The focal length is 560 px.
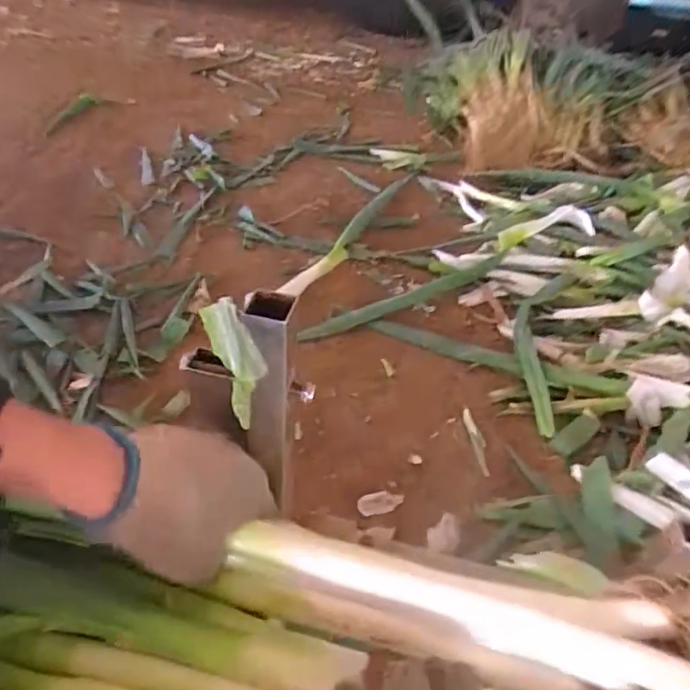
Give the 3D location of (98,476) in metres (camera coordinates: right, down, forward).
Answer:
(-0.127, 0.068, 0.287)

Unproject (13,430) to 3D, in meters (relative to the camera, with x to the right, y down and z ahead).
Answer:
(-0.159, 0.041, 0.266)

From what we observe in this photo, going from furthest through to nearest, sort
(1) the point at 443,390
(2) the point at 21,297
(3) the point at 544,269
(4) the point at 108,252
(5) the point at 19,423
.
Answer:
(4) the point at 108,252
(3) the point at 544,269
(2) the point at 21,297
(1) the point at 443,390
(5) the point at 19,423

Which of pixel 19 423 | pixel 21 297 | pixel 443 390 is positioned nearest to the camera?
pixel 19 423

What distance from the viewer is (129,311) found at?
103.0 cm

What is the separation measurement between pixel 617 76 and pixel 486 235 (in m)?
0.981

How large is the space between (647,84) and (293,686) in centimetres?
201.1

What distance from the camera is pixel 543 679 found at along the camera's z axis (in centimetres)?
38.9

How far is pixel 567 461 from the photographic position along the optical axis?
798mm

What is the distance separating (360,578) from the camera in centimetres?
33.9

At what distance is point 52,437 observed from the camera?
27.7 cm

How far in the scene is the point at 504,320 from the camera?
3.459 feet

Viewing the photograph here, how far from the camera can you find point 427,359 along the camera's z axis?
98.0 centimetres

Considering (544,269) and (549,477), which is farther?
(544,269)

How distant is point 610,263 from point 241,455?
38.37 inches

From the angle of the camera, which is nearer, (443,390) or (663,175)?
(443,390)

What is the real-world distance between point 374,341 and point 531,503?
0.393 meters

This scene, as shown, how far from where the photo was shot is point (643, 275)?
1.076m

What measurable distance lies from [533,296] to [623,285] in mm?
175

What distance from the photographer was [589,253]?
3.702 ft

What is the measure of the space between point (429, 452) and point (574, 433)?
0.214 meters

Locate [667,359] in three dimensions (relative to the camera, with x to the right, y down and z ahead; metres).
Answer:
(0.529, 0.023, 0.912)

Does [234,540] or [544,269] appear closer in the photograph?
[234,540]
